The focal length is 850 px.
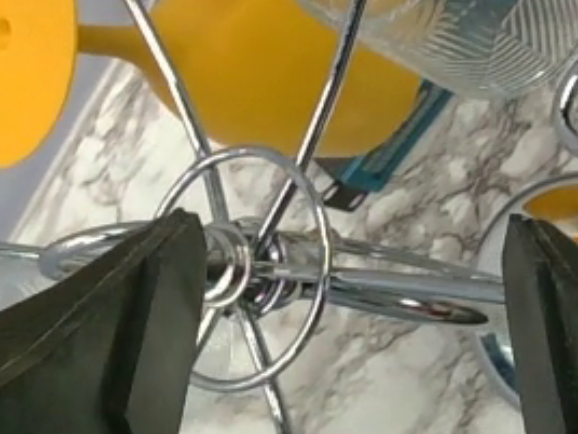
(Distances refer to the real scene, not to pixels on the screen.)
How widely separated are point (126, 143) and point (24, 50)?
465mm

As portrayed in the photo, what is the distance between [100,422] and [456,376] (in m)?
0.428

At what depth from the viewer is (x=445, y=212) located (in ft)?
1.715

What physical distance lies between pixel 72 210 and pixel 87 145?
0.054 m

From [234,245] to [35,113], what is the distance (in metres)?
0.070

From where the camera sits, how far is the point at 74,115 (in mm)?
737

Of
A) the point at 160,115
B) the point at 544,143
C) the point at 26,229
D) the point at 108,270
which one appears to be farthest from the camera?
the point at 26,229

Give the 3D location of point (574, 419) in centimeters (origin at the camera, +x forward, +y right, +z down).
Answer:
(10.0, 3.4, 2.4)

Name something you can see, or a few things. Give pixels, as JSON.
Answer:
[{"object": "orange glass", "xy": [266, 48]}]

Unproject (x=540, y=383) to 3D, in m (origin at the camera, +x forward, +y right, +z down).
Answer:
(0.121, 0.036, 0.024)

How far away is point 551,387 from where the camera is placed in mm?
113

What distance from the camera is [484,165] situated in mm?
511

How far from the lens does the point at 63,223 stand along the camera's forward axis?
2.382 feet

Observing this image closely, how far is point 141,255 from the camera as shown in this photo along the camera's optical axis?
0.403ft

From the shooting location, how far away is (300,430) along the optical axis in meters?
0.566

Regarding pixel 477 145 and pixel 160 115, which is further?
pixel 160 115

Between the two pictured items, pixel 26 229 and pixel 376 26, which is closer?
pixel 376 26

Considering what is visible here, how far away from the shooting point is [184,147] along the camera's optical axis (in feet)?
2.159
